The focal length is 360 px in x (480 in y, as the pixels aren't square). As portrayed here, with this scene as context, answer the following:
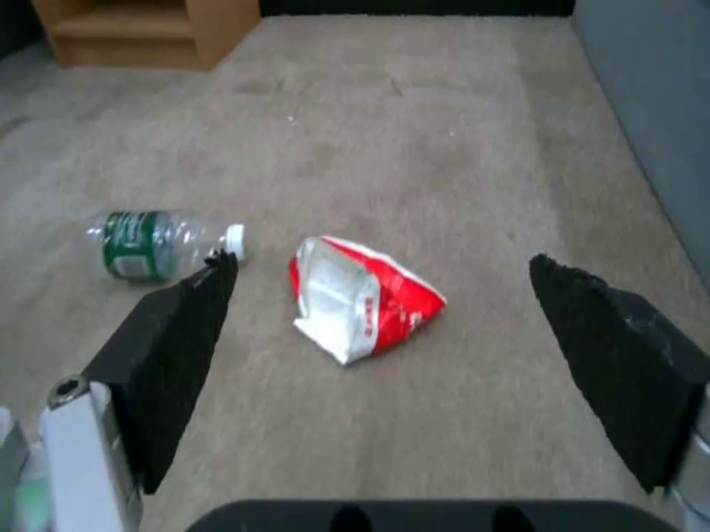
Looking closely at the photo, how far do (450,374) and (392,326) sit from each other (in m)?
0.062

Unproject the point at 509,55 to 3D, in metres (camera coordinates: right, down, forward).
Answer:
(0.333, -0.342, 0.773)

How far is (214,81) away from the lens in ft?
2.566

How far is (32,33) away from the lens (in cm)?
103.3

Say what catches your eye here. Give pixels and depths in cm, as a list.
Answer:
- red-white snack bag (363, 299): 33.2 cm
- bottle (159, 240): 39.2 cm

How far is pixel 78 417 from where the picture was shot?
0.063 m

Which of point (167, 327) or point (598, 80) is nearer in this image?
point (167, 327)

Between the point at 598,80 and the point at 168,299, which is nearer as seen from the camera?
the point at 168,299

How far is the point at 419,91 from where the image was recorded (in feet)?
2.266

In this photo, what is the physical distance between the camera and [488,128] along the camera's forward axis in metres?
0.592

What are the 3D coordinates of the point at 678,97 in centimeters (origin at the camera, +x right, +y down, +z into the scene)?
(37.1, -14.5, 41.0)

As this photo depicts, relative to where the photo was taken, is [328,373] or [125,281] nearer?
[328,373]

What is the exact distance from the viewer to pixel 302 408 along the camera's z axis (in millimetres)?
321

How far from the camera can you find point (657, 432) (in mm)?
78

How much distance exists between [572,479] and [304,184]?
411mm

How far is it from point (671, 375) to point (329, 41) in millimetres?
926

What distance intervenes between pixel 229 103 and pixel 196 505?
59.0cm

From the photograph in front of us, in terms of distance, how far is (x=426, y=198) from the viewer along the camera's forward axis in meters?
0.490
